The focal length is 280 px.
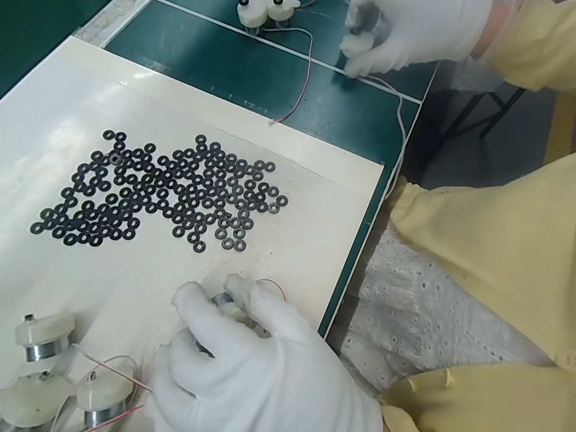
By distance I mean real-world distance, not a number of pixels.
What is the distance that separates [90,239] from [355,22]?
0.33m

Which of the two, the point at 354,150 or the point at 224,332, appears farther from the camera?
the point at 354,150

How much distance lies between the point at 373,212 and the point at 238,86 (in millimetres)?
198

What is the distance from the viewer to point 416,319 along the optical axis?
0.27 metres

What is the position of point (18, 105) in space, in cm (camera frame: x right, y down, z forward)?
(-27.2, -11.1, 28.4)

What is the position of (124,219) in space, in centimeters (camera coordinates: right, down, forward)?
(-14.5, 0.3, 25.0)

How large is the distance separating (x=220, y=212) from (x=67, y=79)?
0.23 metres

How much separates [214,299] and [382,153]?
21.0cm

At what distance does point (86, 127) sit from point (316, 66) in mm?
254

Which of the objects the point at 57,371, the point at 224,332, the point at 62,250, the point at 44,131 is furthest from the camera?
the point at 44,131

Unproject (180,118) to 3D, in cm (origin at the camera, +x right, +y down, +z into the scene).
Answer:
(-11.1, -10.1, 28.9)

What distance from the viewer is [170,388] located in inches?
6.89

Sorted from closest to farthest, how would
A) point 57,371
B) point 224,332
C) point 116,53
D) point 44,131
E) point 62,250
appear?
point 224,332, point 57,371, point 62,250, point 44,131, point 116,53

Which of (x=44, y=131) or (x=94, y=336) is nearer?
(x=94, y=336)

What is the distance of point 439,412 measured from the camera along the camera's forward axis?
0.725 feet

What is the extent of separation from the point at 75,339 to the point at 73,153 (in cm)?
17.0

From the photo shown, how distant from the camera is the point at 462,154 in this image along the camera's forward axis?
129.4 centimetres

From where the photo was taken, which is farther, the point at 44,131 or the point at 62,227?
the point at 44,131

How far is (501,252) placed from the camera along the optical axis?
0.642 ft

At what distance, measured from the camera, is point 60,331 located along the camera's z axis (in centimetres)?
19.8

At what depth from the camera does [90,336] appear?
0.22 metres

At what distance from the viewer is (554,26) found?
269 millimetres

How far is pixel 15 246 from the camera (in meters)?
0.24
